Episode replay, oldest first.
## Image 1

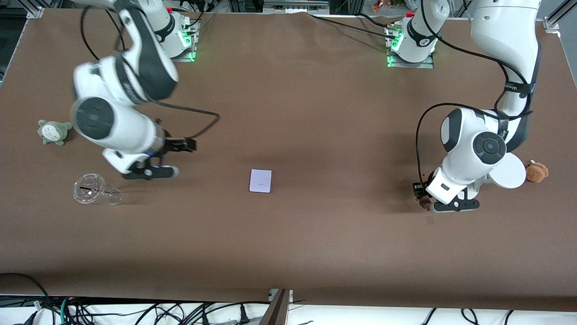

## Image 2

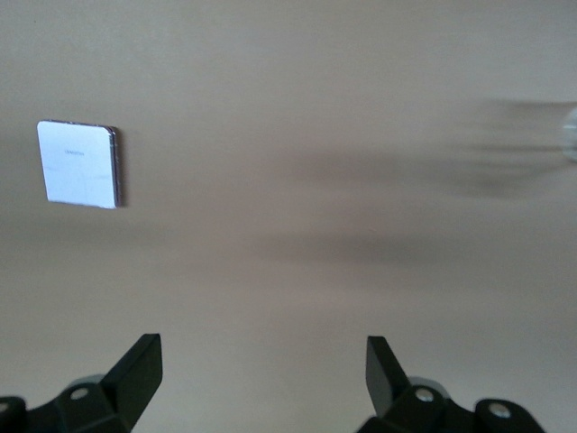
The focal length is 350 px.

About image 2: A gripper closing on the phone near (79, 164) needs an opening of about 0.080 m.
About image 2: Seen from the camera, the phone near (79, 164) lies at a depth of 0.363 m.
